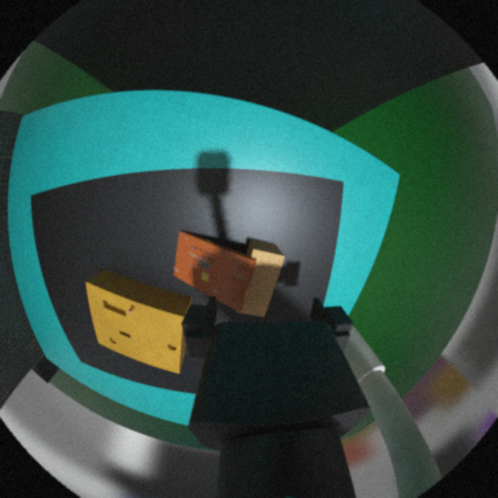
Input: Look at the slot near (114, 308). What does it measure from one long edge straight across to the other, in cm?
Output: 1.4
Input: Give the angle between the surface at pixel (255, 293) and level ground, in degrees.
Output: 0
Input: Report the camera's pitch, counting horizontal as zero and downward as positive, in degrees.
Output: 74
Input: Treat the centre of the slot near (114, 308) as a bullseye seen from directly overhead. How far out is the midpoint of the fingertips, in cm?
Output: 18.8
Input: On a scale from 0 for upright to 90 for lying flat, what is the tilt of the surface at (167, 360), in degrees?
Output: 90
